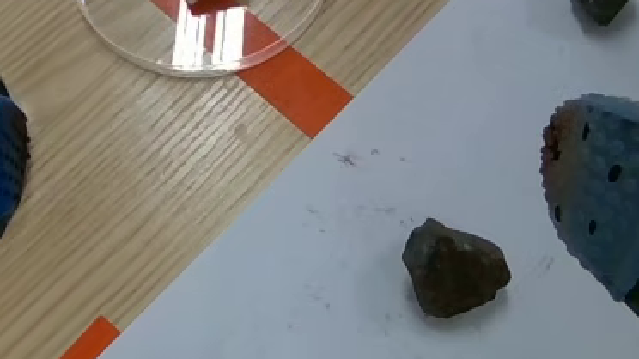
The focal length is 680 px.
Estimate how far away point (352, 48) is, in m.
0.221
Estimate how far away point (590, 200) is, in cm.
9.9
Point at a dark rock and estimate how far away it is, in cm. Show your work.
Pixel: (457, 268)
Edge pixels: (440, 223), (472, 308)
Size in pixels = √((472 - 440)² + (308 - 223)²) = 91 px
Real size ≈ 2.4 cm
Depth = focal length × real size / size in pixels = 680 × 2.4 / 91 = 17.9 cm
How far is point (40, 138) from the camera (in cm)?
21.8
